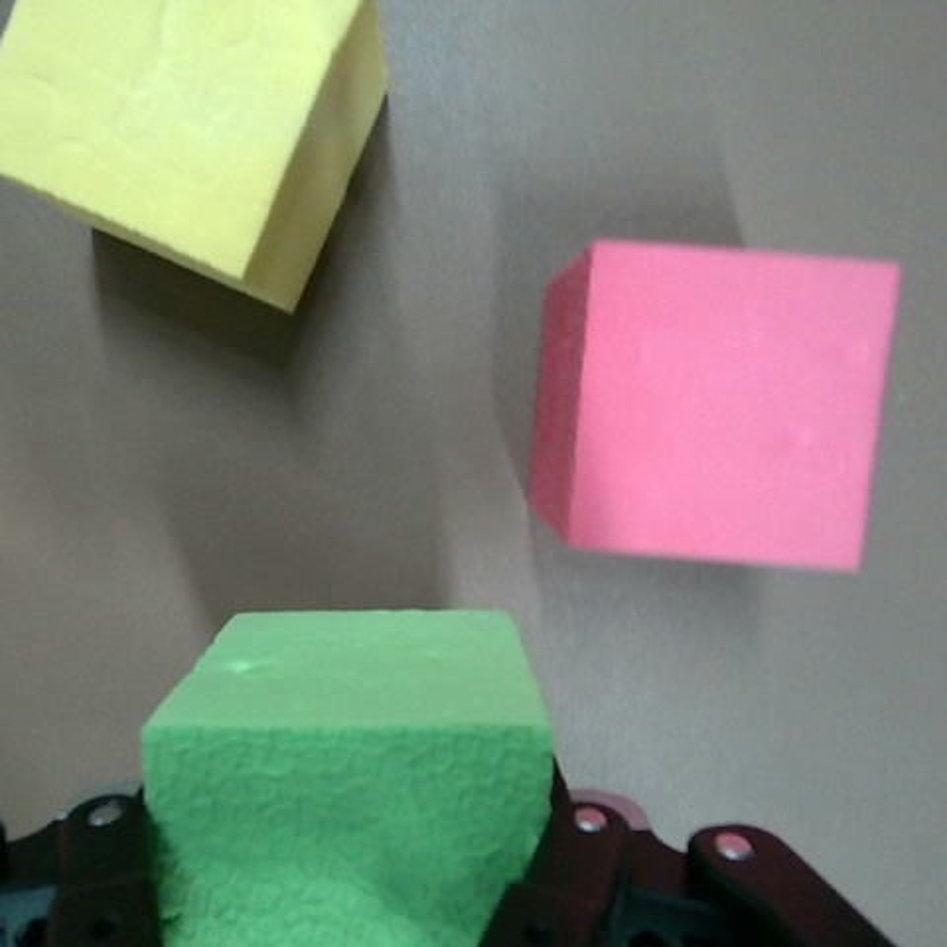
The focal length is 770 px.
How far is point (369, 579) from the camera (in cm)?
21.4
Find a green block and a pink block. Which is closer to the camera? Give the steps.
Green block: pixel (346, 764), depth ≈ 11.3 cm
Pink block: pixel (711, 385), depth ≈ 14.6 cm
Depths: 11.3 < 14.6
Closer to the camera: green block
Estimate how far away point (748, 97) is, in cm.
19.7
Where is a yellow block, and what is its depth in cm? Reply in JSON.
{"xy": [194, 127], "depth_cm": 14.5}
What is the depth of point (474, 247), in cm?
20.3
